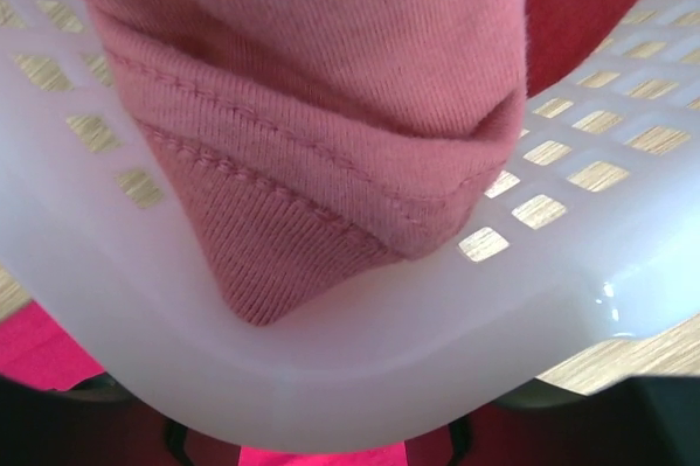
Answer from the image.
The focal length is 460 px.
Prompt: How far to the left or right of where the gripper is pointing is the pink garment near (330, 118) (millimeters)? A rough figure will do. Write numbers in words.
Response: Three millimetres to the right.

